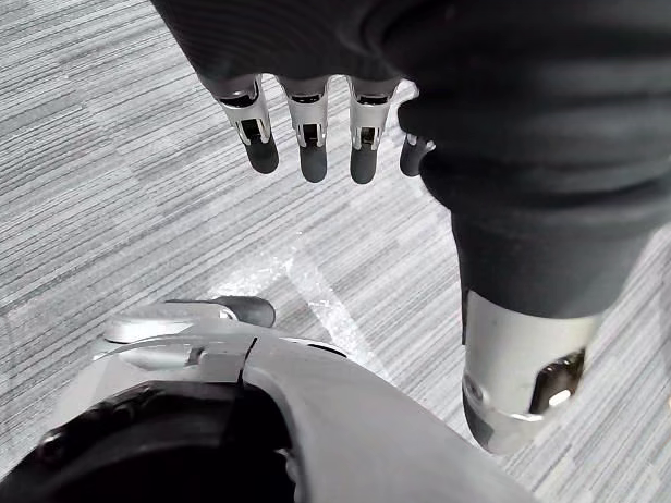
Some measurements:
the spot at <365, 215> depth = 63.2 cm.
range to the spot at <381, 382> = 12.2 cm.
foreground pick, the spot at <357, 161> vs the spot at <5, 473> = The spot at <357, 161>.
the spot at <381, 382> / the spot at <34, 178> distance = 61.3 cm.
